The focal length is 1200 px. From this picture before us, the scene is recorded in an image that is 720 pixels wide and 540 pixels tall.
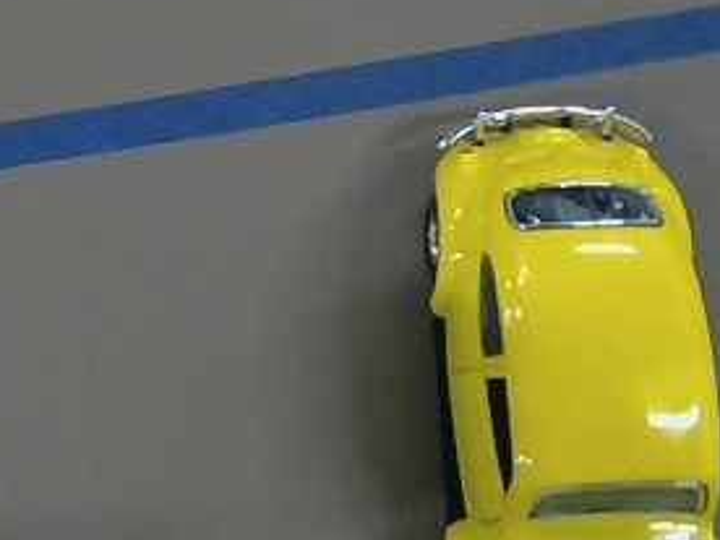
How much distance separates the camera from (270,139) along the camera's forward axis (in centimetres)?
24.8

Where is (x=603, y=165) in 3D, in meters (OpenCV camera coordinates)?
(0.043, -0.019, 0.223)

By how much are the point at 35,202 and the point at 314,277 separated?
2.33 inches

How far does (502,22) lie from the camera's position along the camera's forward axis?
25.6cm

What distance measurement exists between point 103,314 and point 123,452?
2.8 cm

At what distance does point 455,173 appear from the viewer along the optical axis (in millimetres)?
227

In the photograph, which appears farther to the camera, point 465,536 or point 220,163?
point 220,163

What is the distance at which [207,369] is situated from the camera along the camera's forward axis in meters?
0.24

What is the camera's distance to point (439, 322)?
0.23m

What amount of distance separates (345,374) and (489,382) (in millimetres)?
38

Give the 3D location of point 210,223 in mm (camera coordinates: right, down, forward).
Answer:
(-30, -9, 244)

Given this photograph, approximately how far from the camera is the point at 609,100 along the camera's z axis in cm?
25.5

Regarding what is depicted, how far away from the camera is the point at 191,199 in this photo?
0.802 feet

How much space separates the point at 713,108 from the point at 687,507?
87 mm

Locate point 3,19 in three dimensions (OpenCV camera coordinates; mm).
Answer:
(-75, -53, 245)

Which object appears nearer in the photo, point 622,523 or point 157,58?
point 622,523

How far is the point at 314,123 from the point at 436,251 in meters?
0.04

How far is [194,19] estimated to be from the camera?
0.818ft

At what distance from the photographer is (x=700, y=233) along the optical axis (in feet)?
0.83

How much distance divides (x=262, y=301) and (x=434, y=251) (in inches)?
1.46

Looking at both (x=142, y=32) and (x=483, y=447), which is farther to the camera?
(x=142, y=32)
